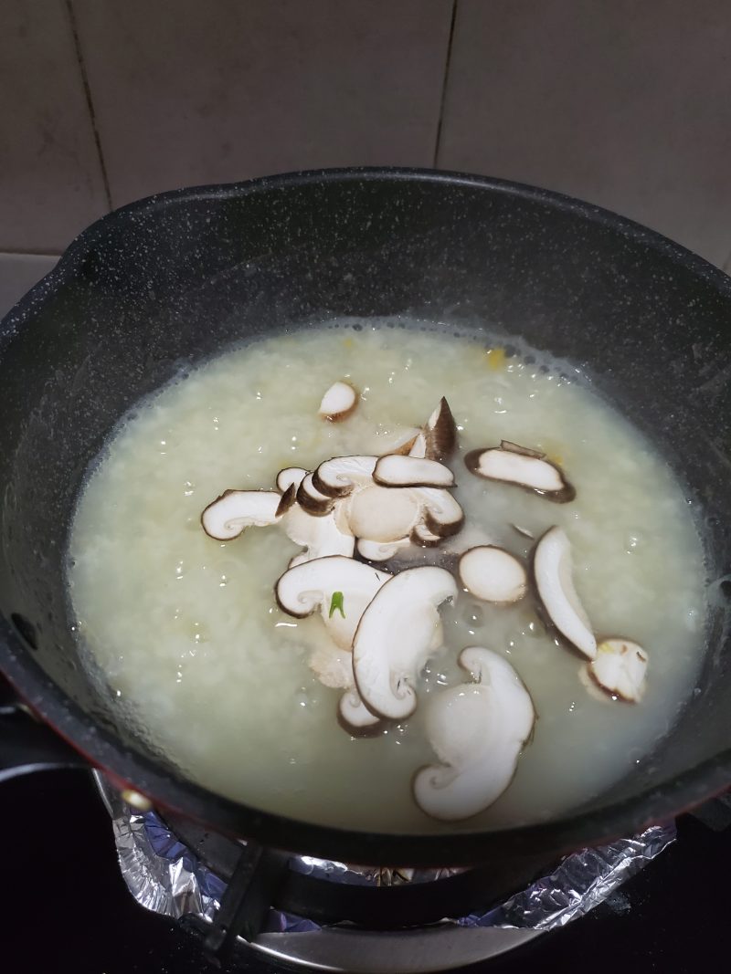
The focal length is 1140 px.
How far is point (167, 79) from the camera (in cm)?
44.6
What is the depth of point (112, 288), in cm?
42.1
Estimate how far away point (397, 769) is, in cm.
36.3
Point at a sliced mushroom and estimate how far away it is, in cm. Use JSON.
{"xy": [473, 738], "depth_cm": 35.5}
